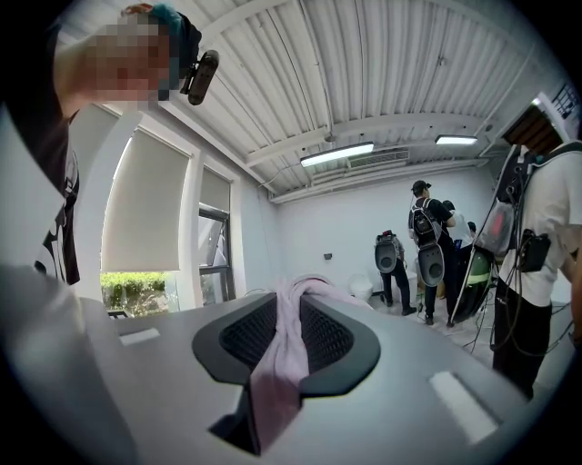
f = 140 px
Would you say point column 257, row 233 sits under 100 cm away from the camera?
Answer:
No.
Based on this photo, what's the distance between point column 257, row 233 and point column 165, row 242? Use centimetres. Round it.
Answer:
152 cm.
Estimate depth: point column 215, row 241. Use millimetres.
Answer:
1985 mm.
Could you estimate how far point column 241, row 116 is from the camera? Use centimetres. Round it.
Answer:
139 cm.
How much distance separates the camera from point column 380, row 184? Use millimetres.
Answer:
2756 mm.
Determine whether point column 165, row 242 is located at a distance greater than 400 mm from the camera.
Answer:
Yes.
